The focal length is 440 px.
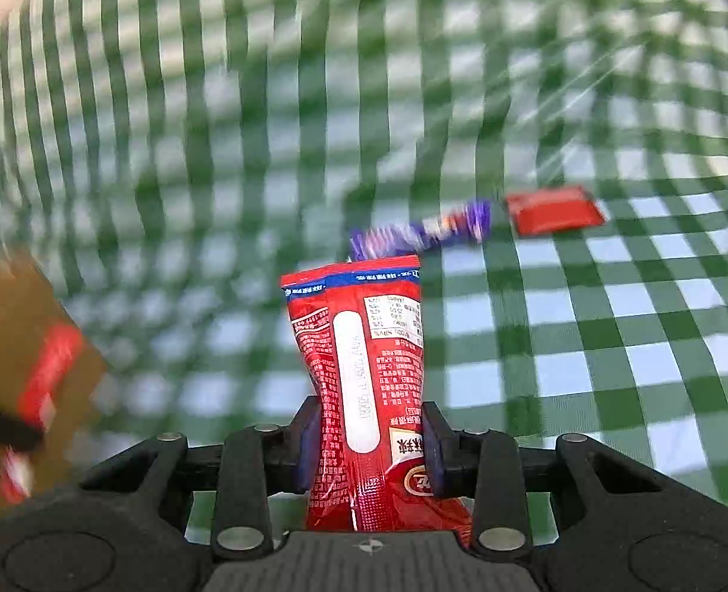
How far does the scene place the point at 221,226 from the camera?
0.421 m

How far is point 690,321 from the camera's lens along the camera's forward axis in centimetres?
23.7

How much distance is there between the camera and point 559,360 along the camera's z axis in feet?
0.816

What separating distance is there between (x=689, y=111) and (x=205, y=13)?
1.810 feet

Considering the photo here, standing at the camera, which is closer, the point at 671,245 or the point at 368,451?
the point at 368,451

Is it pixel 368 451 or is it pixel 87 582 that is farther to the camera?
pixel 368 451

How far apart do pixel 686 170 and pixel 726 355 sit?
0.237 metres

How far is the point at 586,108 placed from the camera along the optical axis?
1.186 ft

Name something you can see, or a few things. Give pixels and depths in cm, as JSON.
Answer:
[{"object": "purple wrapped bar", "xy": [424, 231], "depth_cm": 35.2}, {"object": "green-and-white checked tablecloth", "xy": [644, 353], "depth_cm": 23.3}, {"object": "fatter red snack pouch", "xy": [362, 359], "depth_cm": 14.7}, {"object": "flat red packet", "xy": [555, 210], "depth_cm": 34.8}]

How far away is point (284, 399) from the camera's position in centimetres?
28.1

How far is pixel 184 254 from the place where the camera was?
425 millimetres

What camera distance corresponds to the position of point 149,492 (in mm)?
64

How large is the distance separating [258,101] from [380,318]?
0.328 metres

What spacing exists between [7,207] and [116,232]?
0.322 m

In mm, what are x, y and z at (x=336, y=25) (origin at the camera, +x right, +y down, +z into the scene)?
(-28, -261, 374)

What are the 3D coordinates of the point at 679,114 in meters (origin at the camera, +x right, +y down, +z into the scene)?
(0.331, -0.194, 0.353)

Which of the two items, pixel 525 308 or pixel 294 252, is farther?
pixel 294 252

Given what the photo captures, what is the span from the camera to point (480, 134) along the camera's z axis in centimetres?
37.0
